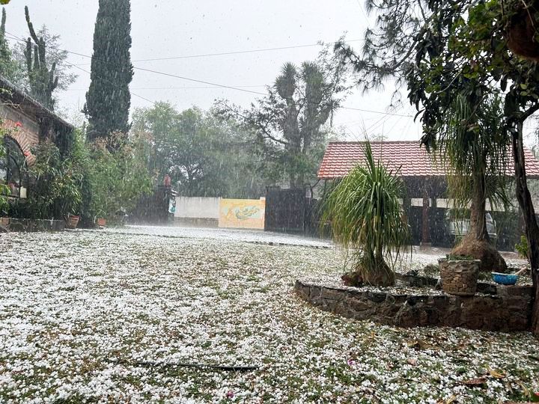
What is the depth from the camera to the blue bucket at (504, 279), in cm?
276.0
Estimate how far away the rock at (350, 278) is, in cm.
288.3
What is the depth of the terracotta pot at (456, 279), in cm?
250.8
